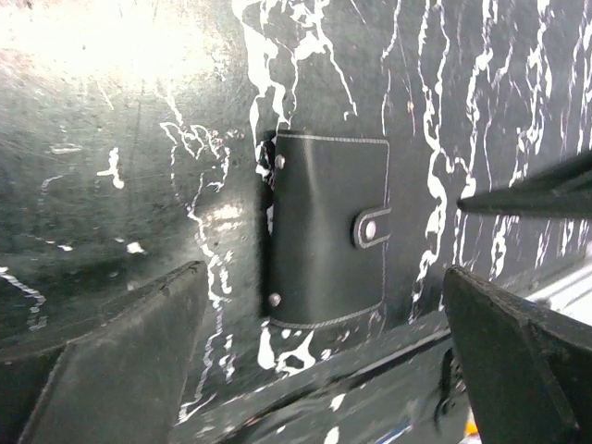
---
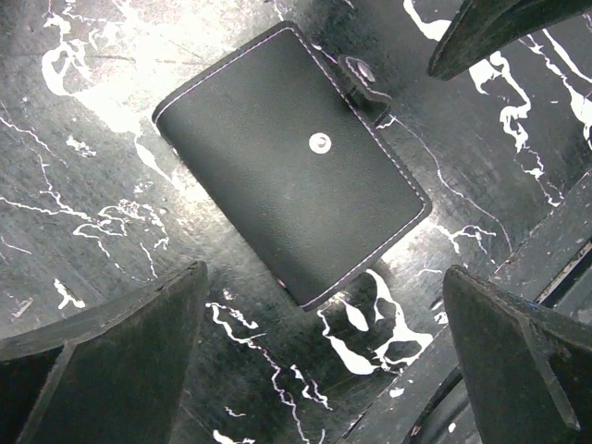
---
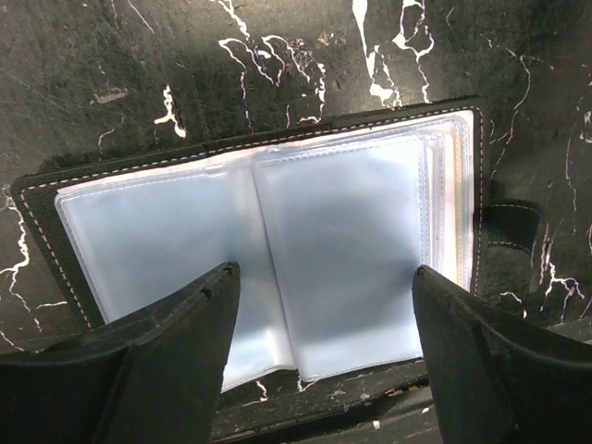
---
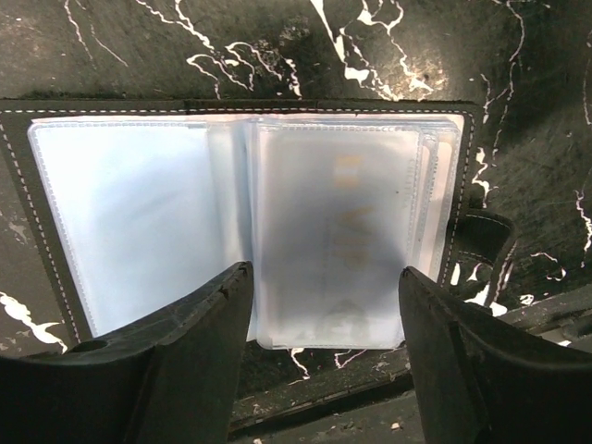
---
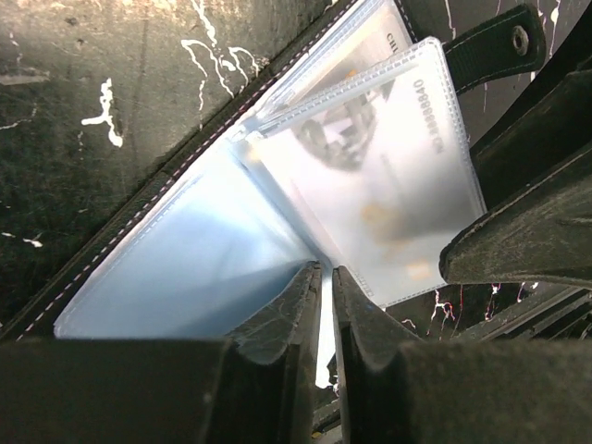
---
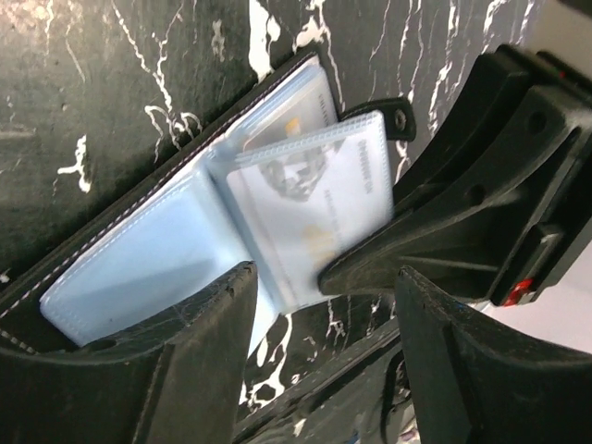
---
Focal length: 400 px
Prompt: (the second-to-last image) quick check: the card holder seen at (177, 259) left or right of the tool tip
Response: Left.

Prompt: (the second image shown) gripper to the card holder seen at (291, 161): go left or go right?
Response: Left.

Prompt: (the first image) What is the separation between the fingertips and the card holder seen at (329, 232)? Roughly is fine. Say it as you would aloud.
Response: Seven centimetres.

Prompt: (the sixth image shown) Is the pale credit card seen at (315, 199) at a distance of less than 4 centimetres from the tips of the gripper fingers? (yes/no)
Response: Yes.

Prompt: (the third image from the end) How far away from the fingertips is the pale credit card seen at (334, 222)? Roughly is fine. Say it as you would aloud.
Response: Two centimetres.

